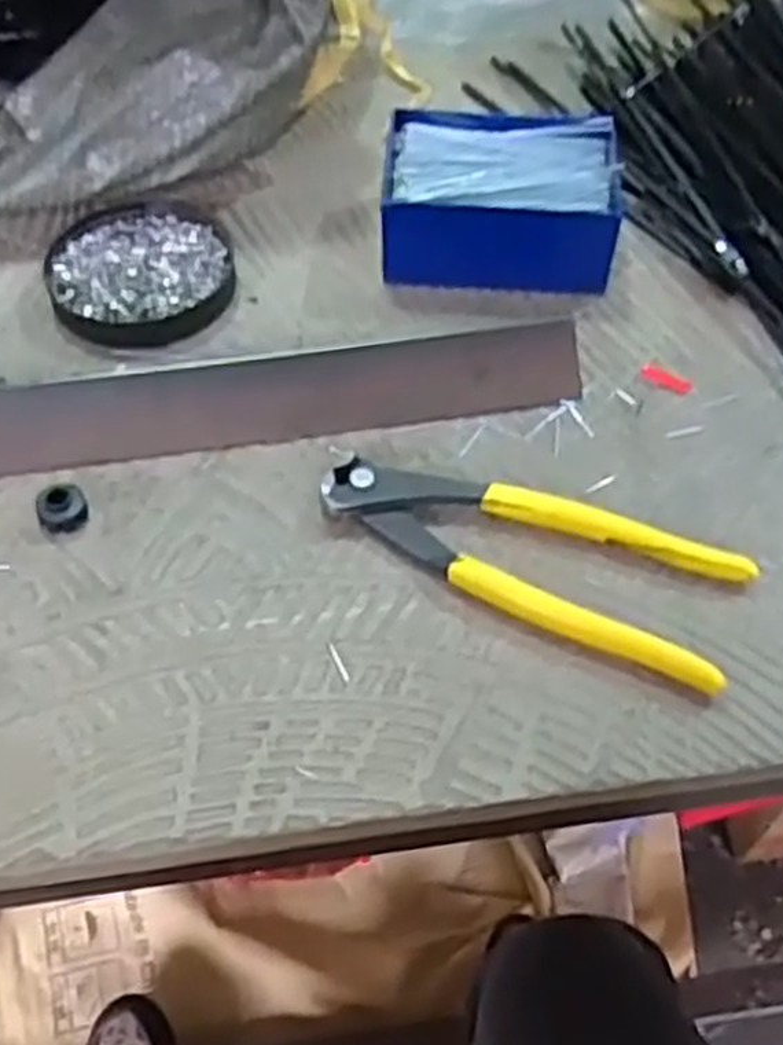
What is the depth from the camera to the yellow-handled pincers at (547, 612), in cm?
39.4
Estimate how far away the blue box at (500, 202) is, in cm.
49.8
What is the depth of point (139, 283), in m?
0.48
